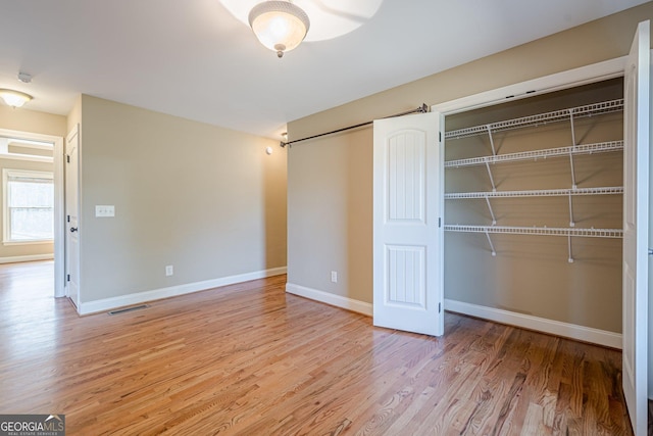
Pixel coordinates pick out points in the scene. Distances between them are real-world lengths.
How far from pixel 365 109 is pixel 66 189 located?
4165 millimetres

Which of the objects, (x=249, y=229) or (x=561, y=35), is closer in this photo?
(x=561, y=35)

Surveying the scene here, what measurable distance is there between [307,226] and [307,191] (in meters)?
0.48

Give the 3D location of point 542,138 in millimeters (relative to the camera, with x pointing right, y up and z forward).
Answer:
(2095, 772, 2816)

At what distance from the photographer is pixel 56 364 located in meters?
2.25

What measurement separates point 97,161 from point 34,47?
133cm

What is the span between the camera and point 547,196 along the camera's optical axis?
2.80 meters

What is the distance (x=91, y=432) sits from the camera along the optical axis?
60.5 inches

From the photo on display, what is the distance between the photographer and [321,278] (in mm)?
3883

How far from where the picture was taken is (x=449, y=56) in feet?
8.29

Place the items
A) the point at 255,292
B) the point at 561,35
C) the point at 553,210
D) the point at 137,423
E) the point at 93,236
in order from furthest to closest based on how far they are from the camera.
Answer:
the point at 255,292 → the point at 93,236 → the point at 553,210 → the point at 561,35 → the point at 137,423

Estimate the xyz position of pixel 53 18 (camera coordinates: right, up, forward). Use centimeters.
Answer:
(-190, 138, 202)

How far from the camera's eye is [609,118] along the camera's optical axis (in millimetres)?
2479

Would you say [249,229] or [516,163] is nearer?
[516,163]

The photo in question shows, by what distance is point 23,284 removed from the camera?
4711 mm

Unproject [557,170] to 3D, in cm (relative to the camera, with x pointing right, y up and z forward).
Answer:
(218, 45, 274)

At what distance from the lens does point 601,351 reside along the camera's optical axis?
238cm

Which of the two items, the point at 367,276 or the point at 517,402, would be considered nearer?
the point at 517,402

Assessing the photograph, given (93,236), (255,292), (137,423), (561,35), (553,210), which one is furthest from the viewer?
(255,292)

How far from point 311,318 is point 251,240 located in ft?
7.19

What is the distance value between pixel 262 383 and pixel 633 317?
2204 millimetres

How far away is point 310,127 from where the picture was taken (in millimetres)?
4012

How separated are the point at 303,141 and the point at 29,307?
402 cm
